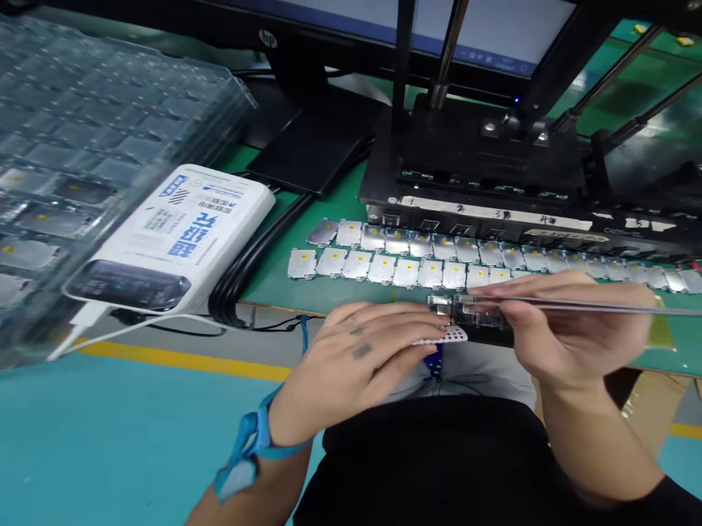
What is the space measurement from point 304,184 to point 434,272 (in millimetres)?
161

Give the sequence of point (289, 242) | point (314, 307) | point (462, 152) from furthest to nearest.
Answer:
point (289, 242) → point (314, 307) → point (462, 152)

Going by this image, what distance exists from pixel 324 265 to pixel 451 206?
0.13 metres

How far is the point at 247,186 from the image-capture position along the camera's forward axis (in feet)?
0.69

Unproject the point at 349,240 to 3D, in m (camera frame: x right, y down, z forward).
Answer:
(0.000, -0.028, 0.220)

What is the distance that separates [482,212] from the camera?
16.1 cm

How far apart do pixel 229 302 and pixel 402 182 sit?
0.19 meters

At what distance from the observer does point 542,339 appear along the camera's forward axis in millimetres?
106

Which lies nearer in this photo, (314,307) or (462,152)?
(462,152)

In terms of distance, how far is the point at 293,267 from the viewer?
0.22 metres

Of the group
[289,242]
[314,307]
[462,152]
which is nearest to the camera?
[462,152]

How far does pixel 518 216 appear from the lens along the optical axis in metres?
0.16

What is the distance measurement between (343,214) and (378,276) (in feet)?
0.29

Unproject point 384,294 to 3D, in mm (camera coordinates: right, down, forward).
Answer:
(29, 37, 199)

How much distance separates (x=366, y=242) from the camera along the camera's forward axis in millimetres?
217

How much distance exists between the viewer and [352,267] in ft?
0.69

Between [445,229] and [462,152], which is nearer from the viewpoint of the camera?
[462,152]

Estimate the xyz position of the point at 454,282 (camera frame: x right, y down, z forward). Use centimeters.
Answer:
(9.2, 2.4, 19.2)

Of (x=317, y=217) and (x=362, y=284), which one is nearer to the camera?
(x=362, y=284)

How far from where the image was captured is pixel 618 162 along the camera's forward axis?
13.9cm

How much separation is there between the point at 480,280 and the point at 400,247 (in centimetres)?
8.6

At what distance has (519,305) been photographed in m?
0.10

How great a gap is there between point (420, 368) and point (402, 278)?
32.6cm
